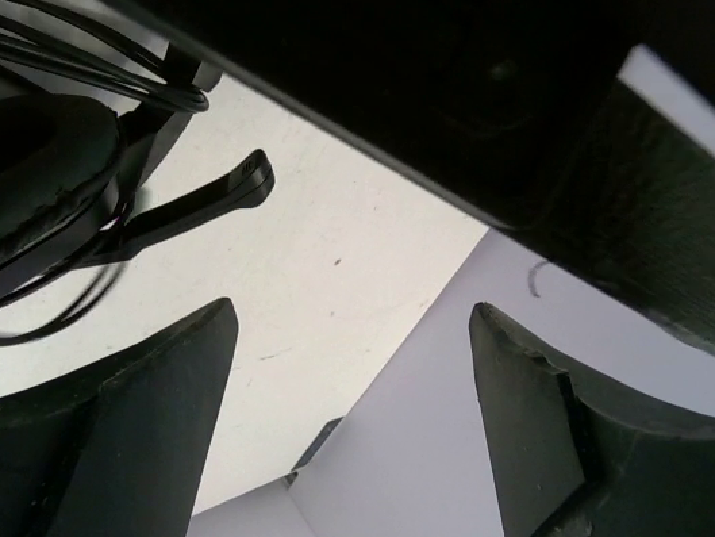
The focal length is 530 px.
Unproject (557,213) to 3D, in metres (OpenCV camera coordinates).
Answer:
(0.023, -0.006, 0.060)

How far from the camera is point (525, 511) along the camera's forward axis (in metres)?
0.10

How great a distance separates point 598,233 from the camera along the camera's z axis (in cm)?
6.2

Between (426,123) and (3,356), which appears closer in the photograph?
(426,123)

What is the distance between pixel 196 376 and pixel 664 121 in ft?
0.33

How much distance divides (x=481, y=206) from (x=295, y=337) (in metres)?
0.45

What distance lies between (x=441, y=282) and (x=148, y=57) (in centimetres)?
44.4

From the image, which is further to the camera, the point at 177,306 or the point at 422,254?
the point at 422,254

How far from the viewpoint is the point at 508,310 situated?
587mm

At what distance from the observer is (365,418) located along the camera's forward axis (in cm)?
71.4

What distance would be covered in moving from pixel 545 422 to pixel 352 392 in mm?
607

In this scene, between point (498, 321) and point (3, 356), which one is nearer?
point (498, 321)

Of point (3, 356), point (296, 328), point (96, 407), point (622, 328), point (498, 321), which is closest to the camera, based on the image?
point (96, 407)

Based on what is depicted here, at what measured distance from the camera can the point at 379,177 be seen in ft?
1.30

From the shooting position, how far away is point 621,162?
60 millimetres

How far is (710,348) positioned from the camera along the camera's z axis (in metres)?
0.07

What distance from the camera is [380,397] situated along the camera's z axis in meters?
0.70

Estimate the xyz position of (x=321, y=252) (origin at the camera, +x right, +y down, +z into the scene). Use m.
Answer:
(-0.028, -0.013, 0.417)

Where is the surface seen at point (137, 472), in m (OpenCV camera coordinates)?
(-0.037, 0.034, 0.090)

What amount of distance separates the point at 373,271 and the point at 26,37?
0.34 metres

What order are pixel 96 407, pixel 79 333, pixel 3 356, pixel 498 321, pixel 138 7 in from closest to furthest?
pixel 138 7 < pixel 96 407 < pixel 498 321 < pixel 3 356 < pixel 79 333

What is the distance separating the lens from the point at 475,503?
24.31 inches

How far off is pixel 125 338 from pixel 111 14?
20.8 centimetres
